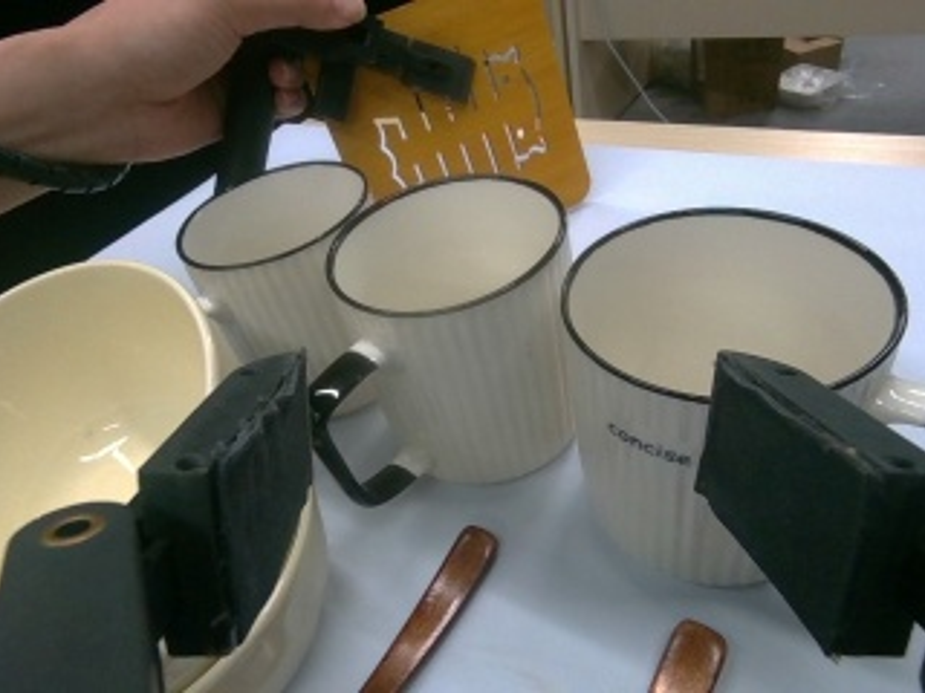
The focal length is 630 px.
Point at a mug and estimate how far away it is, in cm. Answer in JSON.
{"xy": [449, 264], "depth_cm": 26.8}
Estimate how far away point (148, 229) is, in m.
0.514
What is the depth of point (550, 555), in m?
0.229
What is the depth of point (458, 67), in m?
0.338
